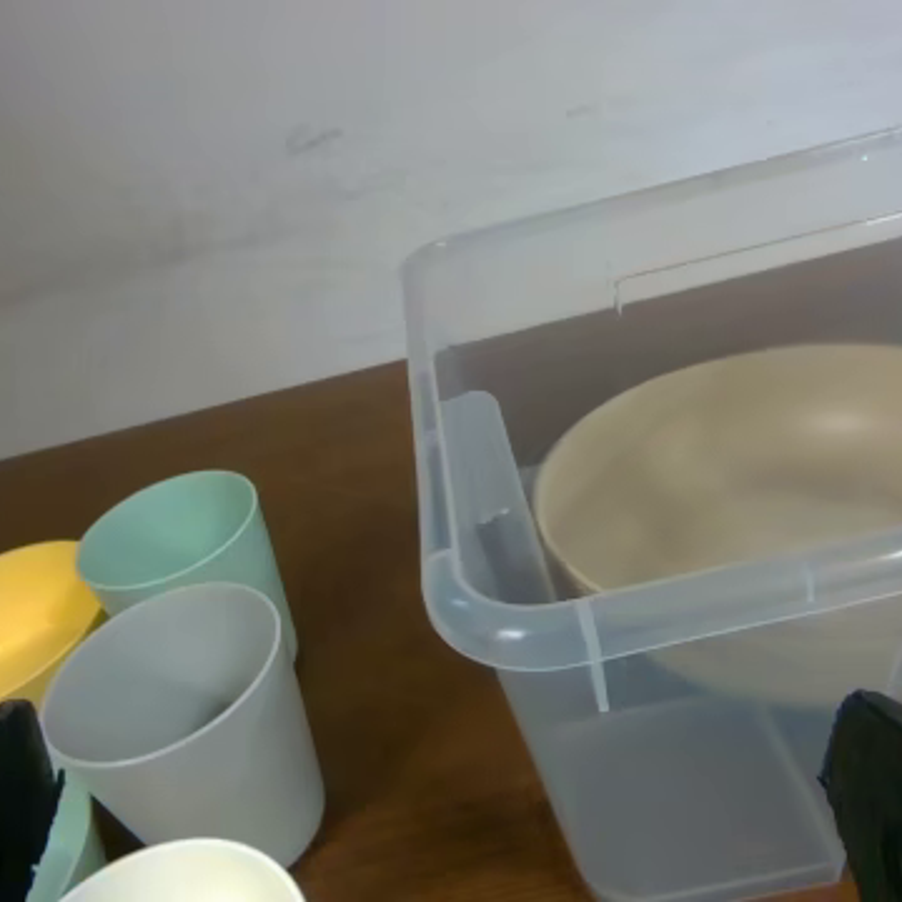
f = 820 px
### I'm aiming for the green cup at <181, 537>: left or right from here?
My answer: left.

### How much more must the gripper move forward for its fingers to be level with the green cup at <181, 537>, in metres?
That'd be 0.24 m.

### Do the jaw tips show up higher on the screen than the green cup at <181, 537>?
No.

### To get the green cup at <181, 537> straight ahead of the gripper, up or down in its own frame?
Move down.

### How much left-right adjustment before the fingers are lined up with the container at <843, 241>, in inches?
7 in right or so.

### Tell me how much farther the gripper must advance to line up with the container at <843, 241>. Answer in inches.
Close to 13 in.

